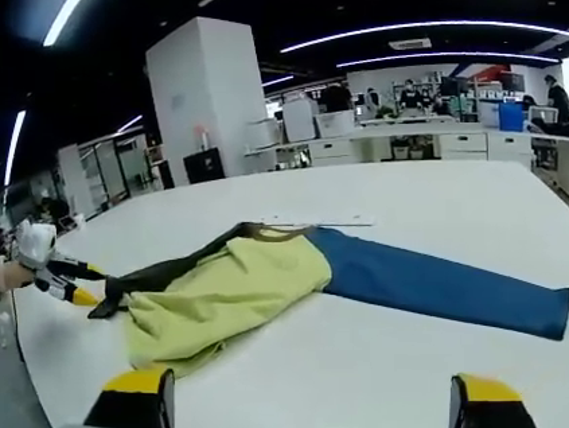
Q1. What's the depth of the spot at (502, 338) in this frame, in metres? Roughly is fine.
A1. 0.19

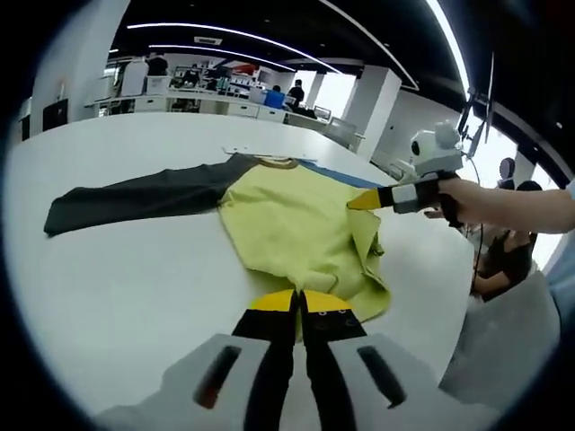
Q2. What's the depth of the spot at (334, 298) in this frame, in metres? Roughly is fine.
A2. 0.10

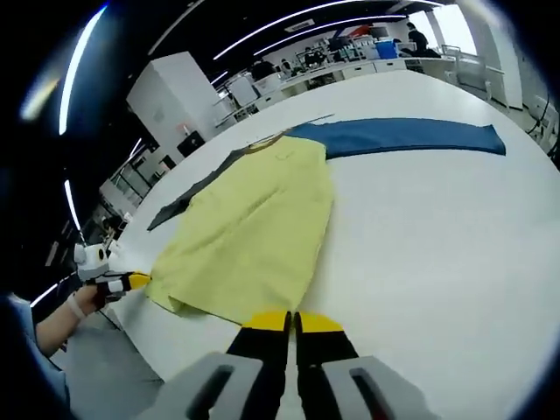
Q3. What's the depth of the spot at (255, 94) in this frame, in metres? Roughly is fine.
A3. 1.87

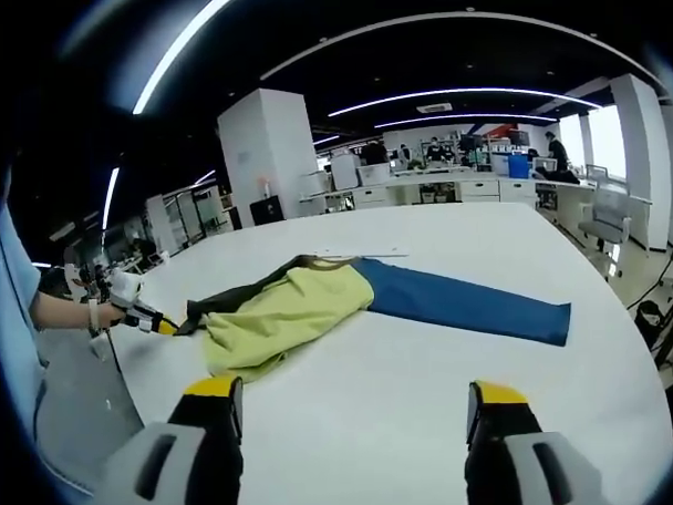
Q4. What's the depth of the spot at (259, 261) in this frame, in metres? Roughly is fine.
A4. 0.75

